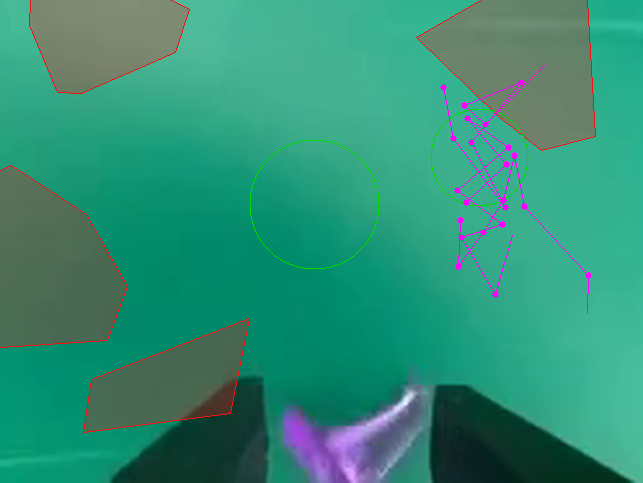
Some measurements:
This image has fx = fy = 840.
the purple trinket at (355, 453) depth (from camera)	12.3 centimeters
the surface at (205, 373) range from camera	12.1 centimeters
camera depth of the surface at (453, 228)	12.2 centimeters
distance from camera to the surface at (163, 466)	7.8 centimeters
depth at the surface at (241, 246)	12.1 centimeters
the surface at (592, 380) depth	12.5 centimeters
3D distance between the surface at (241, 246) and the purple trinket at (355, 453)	3.5 centimeters
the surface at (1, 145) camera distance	11.4 centimeters
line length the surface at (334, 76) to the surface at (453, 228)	2.7 centimeters
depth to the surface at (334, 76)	11.9 centimeters
